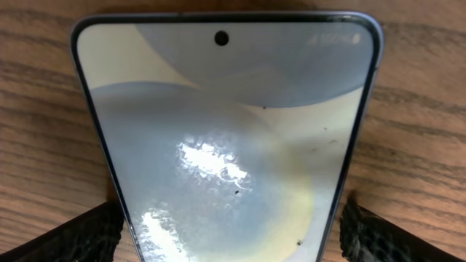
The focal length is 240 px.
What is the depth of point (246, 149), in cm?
8.0
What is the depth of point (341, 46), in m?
0.06
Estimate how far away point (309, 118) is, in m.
0.07
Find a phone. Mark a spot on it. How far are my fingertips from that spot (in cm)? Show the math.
Where the fingertips would meet: at (231, 215), depth ≈ 9.5 cm
Phone: at (227, 93), depth ≈ 7.1 cm
Forward = object depth - fingertip depth = 7.1 - 9.5 = -2.4 cm
Right of the fingertips ≈ -0.1 cm
Down from the fingertips ≈ -4.5 cm
Total distance = √(forward² + right² + down²) = √((-2.4)² + (-0.1)² + (-4.5)²) = 5.1 cm
